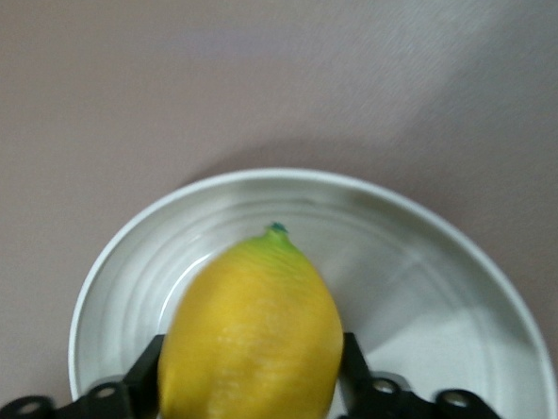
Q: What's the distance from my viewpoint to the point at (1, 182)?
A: 18.9 centimeters
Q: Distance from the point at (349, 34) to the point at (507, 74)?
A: 6.1 centimeters
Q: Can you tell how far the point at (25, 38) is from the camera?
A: 17.0 centimeters
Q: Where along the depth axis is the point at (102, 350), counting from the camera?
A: 16.5 centimeters
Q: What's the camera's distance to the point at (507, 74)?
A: 13.4 centimeters
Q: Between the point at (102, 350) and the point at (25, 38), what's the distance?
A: 15.0 centimeters
